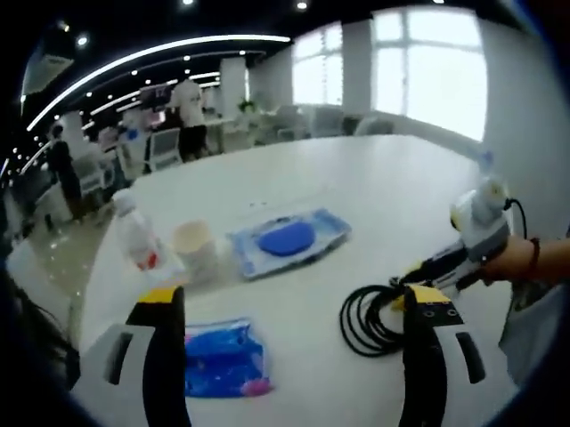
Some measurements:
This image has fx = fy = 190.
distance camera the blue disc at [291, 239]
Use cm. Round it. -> Roughly 34 cm from the viewpoint.
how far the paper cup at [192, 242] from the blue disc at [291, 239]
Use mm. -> Approximately 173 mm.
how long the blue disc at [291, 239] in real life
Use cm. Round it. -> 10 cm.
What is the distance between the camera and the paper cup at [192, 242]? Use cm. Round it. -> It's roughly 24 cm from the lens.
